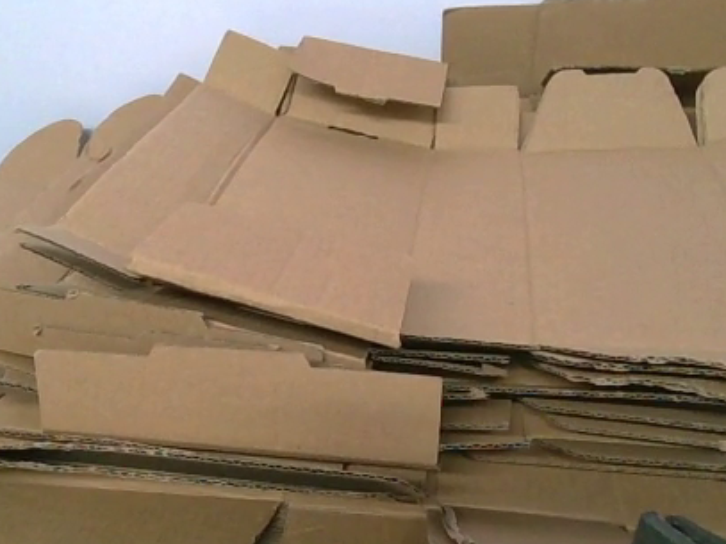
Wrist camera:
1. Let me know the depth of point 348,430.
20.6 centimetres
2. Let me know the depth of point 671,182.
34.9 centimetres
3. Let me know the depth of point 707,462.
22.9 centimetres
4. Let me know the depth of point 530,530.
21.4 centimetres
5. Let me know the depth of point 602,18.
43.4 centimetres
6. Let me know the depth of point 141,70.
46.9 centimetres
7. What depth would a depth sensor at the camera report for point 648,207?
33.3 centimetres
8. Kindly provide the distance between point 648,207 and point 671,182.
2.7 centimetres
